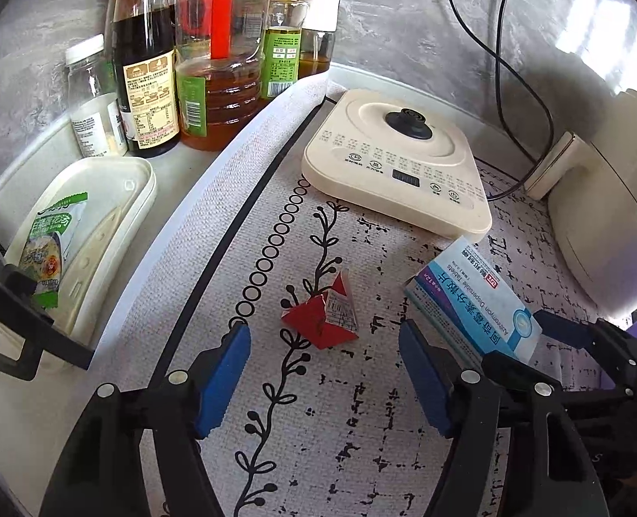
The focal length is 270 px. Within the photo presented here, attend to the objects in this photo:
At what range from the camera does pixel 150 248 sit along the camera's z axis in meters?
0.118

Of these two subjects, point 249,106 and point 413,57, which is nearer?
point 249,106

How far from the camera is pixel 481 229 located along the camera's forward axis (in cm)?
18.5

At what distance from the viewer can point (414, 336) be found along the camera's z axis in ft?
0.322

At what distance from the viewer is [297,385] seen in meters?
0.131

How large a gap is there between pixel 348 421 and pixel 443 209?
162 millimetres

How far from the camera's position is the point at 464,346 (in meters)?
0.144

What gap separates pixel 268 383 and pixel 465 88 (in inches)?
15.93

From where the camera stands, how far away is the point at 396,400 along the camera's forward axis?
5.25 inches

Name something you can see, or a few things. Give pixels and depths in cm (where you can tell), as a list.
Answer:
- box (477, 308): 15.0 cm
- torn red paper scrap (323, 319): 14.2 cm
- green packet (52, 247)
- cream induction cooker (393, 164): 21.3 cm
- white tray (105, 221): 14.5 cm

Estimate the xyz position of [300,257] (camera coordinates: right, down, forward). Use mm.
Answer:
(-12, -1, 178)

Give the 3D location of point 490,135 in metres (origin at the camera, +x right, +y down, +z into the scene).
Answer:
(0.249, -0.179, 0.301)

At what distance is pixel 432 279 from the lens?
158 millimetres

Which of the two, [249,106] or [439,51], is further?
[439,51]

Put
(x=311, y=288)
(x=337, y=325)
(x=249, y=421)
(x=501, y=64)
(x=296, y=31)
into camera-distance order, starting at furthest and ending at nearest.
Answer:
(x=501, y=64) → (x=296, y=31) → (x=311, y=288) → (x=337, y=325) → (x=249, y=421)

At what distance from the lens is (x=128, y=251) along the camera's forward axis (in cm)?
15.6

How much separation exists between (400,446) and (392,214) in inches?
6.16

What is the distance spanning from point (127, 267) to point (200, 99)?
0.146 metres
